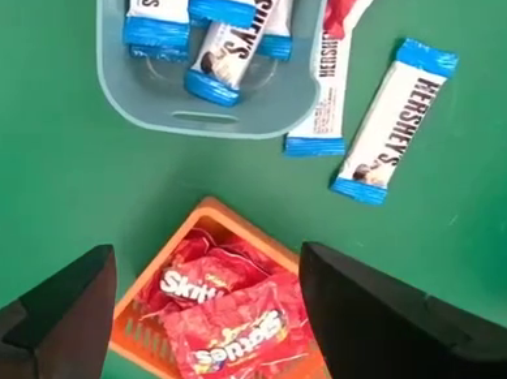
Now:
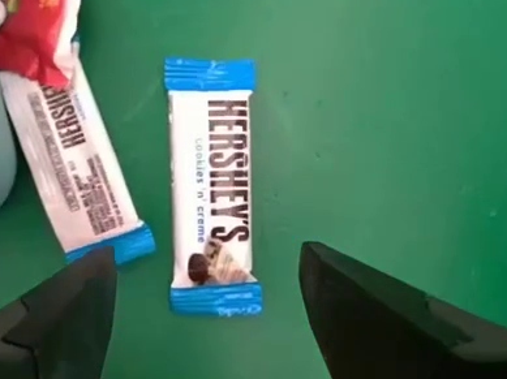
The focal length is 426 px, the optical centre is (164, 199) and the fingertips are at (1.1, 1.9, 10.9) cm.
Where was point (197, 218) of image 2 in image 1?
[375, 145]
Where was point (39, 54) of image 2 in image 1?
[333, 9]
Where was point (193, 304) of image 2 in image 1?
[344, 188]
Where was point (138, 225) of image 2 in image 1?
[338, 136]
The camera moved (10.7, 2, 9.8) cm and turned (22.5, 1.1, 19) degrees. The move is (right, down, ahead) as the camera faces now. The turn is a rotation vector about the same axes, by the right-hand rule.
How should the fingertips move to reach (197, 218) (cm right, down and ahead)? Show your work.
Match in image 1: (375, 145)
Lens distortion: small
Without the rotation = (375, 145) rotated by (-22.5, -1.1, -19) degrees = (363, 247)
Parallax in x = 363 - 197 = 166 px
Pixels from centre = 363 - 164 = 199 px
Depth = (focal length · move right - pixels from centre · move ahead) / parallax = (426 · 10.7 - 199 · 9.8) / 166 = (4558.2 - 1950.2) / 166 = 2608 / 166 = 15.7 cm
Right of the camera = (x - centre x) · depth / focal length = (197 - 164) · 15.7 / 426 = 1.2 cm
Down from the camera = (y - centre y) · depth / focal length = (218 - 199) · 15.7 / 426 = 0.7 cm
Offset = (right, down, depth) - fingertips = (1.2, 0.7, 15.7) - (1.1, 1.9, 10.9) = (0.1, -1.2, 4.8) cm
Would closing now pinch that exact spot? no
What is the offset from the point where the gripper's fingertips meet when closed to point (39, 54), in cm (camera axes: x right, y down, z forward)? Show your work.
Match in image 1: (333, 9)
Lens distortion: small
Without the rotation = (333, 9) rotated by (-22.5, -1.1, -19) degrees = (269, 148)
Parallax in x = 269 - 39 = 230 px
Pixels from centre = 269 - 164 = 105 px
Depth = (focal length · move right - pixels from centre · move ahead) / parallax = (426 · 10.7 - 105 · 9.8) / 230 = (4558.2 - 1029) / 230 = 3529.2 / 230 = 15.3 cm
Right of the camera = (x - centre x) · depth / focal length = (39 - 164) · 15.3 / 426 = -4.5 cm
Down from the camera = (y - centre y) · depth / focal length = (54 - 199) · 15.3 / 426 = -5.2 cm
Offset = (right, down, depth) - fingertips = (-4.5, -5.2, 15.3) - (1.1, 1.9, 10.9) = (-5.6, -7.1, 4.4) cm
Would closing now pinch that exact spot? no
